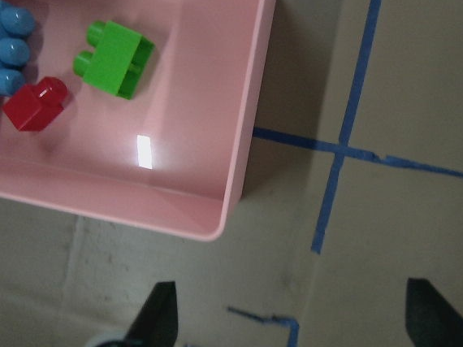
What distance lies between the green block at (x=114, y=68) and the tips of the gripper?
around 28 cm

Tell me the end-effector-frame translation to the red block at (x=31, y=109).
left by 24 cm, up by 8 cm, forward by 22 cm

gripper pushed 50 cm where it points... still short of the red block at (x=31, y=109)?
no

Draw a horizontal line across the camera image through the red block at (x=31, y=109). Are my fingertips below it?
yes

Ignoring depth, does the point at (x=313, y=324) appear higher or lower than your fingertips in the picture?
lower

